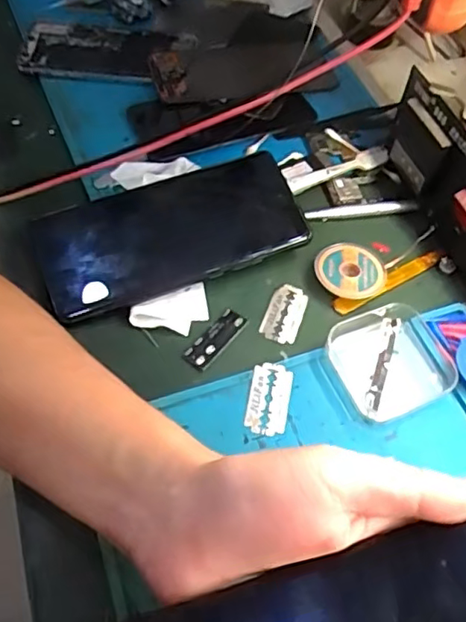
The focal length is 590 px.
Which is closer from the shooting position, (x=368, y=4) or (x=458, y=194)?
(x=458, y=194)

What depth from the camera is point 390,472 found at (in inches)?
8.60

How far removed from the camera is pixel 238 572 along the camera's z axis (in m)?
0.223

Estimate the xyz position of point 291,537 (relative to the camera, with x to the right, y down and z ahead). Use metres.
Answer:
(0.021, 0.081, 0.214)

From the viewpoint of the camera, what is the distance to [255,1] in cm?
54.2

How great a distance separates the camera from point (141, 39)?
0.490 meters

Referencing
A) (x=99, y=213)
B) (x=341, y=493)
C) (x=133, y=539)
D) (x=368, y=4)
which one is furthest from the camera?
(x=368, y=4)

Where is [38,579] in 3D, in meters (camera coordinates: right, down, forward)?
(-0.088, 0.122, 0.280)

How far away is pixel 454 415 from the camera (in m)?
0.331

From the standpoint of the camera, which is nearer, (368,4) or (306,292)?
(306,292)

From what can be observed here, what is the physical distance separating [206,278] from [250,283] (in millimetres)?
28

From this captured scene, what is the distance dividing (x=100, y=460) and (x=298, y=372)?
0.438 ft

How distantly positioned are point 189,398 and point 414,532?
14.7 cm

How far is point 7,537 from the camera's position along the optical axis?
993 millimetres

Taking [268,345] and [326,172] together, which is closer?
[268,345]

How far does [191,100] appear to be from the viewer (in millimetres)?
458

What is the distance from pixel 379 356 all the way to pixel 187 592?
0.177m

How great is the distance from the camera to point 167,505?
0.757ft

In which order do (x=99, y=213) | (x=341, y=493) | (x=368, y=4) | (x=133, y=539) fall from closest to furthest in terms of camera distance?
(x=341, y=493) → (x=133, y=539) → (x=99, y=213) → (x=368, y=4)

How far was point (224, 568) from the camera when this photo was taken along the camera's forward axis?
0.222 metres

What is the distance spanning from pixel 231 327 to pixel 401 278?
4.74 inches

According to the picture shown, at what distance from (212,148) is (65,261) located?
0.430ft

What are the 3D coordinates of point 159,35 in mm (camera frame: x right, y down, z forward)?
(-63, -236, 503)
